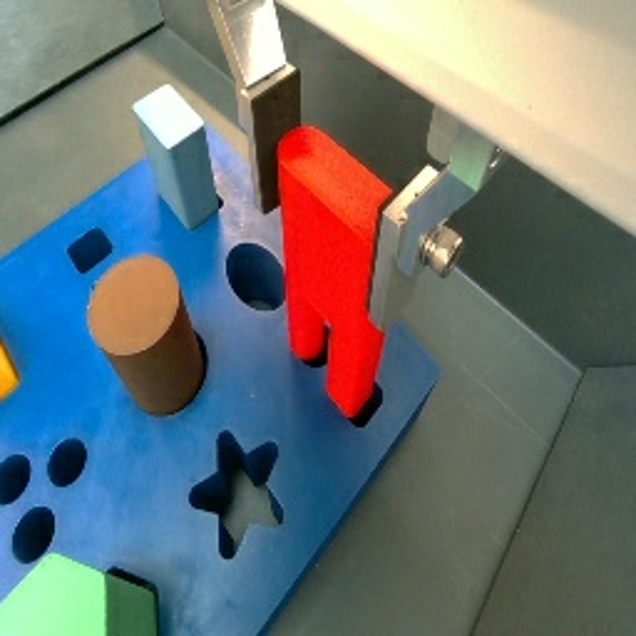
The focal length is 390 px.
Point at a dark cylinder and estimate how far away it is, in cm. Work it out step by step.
Location: (137, 314)
Edge pixels: (103, 352), (189, 322)
Size in pixels = √((189 - 103)² + (352 - 322)²) = 91 px
Actual size ≈ 3.8 cm
Depth = focal length × actual size / size in pixels = 390 × 3.8 / 91 = 16.3 cm
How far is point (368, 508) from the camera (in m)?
0.235
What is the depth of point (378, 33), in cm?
7.7
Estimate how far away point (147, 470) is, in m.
0.192
